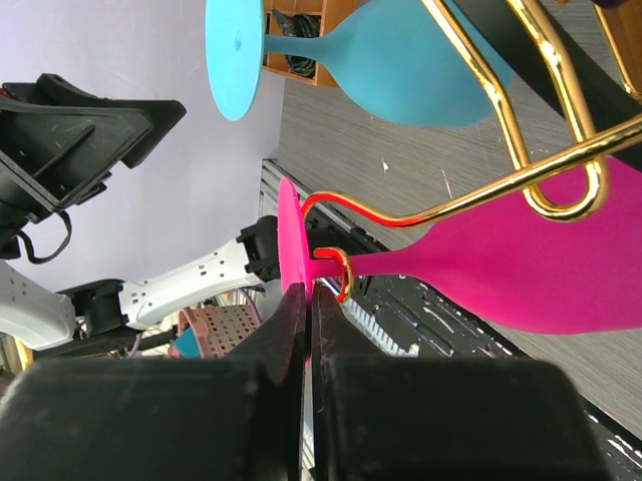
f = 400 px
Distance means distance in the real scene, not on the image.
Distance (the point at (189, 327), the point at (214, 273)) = 0.402 m
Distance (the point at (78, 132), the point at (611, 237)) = 0.289 m
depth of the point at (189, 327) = 0.881 m
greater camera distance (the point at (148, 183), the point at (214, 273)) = the point at (148, 183)
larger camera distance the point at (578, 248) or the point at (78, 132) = the point at (78, 132)
